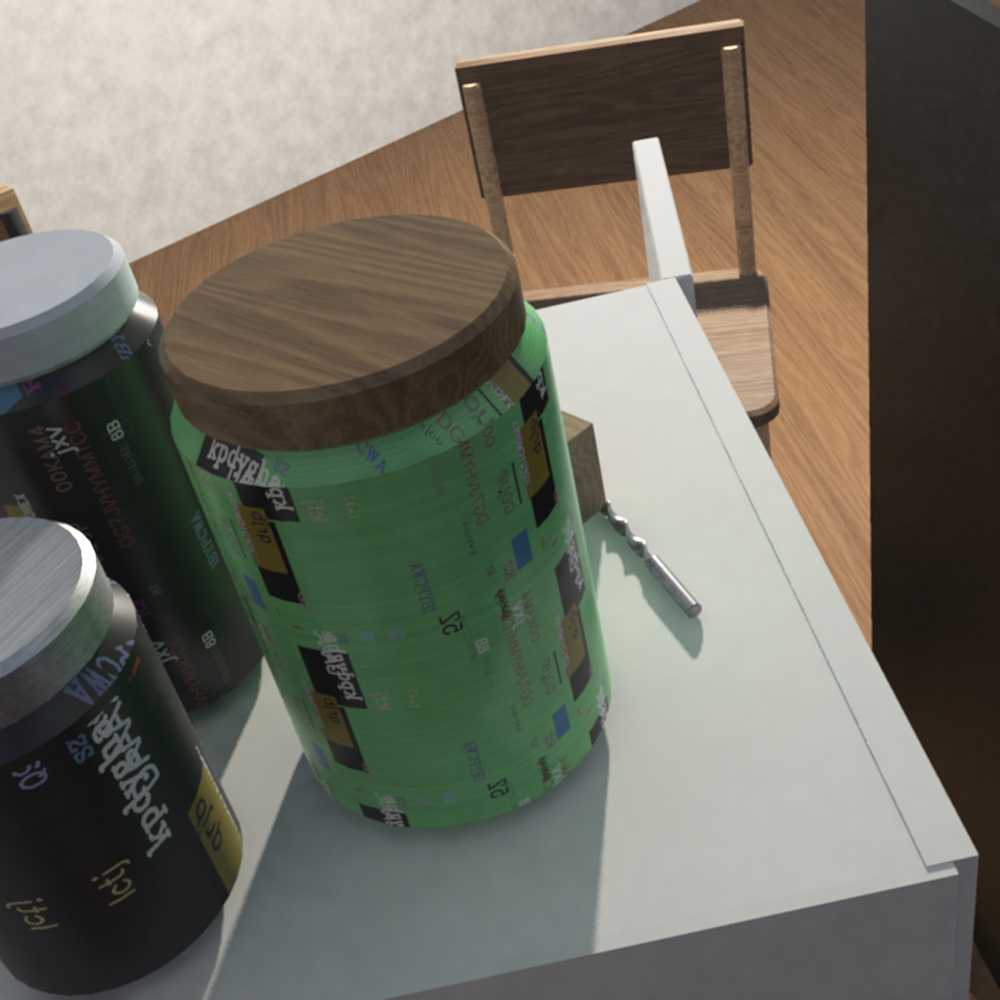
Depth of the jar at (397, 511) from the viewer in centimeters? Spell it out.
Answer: twenty-six centimetres
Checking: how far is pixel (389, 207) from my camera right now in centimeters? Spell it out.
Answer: three hundred sixty-three centimetres
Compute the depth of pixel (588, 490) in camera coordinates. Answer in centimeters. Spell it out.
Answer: forty-two centimetres
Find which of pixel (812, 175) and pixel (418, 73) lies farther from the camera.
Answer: pixel (418, 73)
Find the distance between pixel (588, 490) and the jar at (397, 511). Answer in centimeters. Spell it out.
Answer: sixteen centimetres
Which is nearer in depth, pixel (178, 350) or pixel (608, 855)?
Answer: pixel (178, 350)
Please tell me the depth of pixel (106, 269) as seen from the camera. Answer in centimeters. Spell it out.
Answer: thirty-two centimetres
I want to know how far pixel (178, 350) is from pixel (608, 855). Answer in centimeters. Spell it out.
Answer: sixteen centimetres
